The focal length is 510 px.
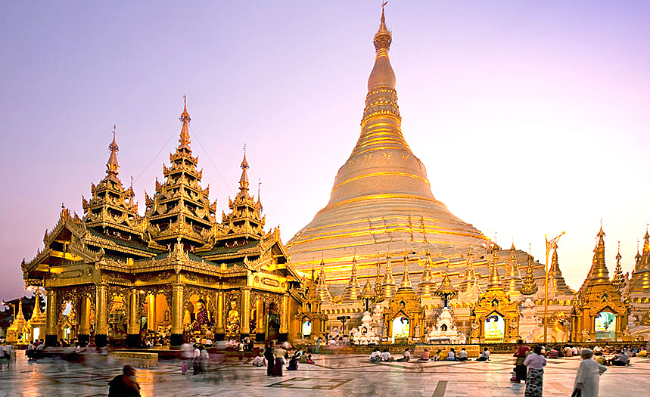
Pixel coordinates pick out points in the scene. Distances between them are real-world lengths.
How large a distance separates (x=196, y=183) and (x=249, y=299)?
10.5 meters

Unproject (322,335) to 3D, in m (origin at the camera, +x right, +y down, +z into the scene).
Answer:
(-0.15, 8.83, 32.59)

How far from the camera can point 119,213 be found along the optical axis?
30.4 meters

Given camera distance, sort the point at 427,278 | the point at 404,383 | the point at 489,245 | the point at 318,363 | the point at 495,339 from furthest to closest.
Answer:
the point at 489,245 → the point at 427,278 → the point at 495,339 → the point at 318,363 → the point at 404,383

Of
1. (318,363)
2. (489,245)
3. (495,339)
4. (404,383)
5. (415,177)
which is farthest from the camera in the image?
(415,177)

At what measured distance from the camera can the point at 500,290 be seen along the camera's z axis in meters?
28.3

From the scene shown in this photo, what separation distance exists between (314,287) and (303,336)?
3.24 m

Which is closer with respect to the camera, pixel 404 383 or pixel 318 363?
pixel 404 383

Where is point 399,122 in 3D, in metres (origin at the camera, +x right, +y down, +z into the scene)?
(9.88, -9.98, 66.69)

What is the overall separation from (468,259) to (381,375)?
28.1 meters

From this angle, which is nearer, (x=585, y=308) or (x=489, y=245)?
(x=585, y=308)

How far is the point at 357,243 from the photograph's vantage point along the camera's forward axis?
50.1 metres

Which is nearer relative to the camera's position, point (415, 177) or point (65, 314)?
point (65, 314)

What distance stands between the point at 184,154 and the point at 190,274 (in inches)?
420

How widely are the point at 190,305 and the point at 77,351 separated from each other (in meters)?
10.3

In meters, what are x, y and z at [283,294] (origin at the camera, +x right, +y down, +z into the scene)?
(-2.63, 6.07, 31.92)

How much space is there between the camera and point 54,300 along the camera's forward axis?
1059 inches

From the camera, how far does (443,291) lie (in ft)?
108

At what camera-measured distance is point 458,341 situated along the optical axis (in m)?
28.4

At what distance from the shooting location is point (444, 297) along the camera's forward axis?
3216 cm

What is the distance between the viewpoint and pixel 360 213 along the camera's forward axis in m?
54.5

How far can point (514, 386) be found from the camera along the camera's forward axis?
12078 millimetres

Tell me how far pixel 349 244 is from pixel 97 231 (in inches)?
1057
